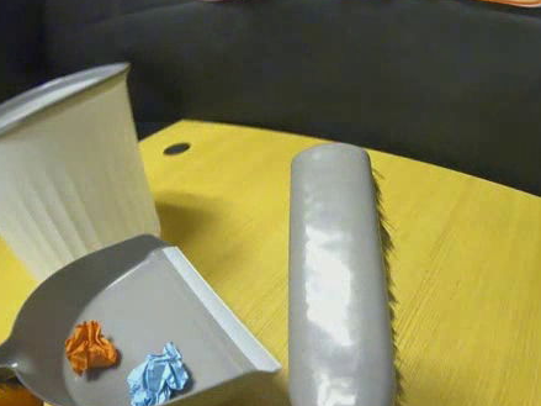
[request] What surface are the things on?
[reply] They are on a yellow wood-grain tabletop.
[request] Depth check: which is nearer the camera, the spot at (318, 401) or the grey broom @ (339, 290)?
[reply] the spot at (318, 401)
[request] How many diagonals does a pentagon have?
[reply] A pentagon has five diagonals.
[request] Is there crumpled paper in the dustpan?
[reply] Yes, there is.
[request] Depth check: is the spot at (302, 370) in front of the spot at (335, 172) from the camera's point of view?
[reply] yes
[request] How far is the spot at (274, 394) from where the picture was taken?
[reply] 32.6 cm
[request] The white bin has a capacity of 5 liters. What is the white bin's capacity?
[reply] 5 liters
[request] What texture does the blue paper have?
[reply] Crumpled and wrinkled
